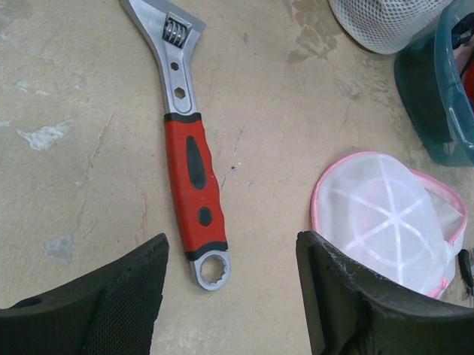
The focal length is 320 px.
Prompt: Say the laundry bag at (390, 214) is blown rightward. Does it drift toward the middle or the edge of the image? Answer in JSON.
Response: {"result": "the edge"}

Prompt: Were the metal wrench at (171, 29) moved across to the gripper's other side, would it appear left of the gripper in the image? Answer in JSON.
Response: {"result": "no"}

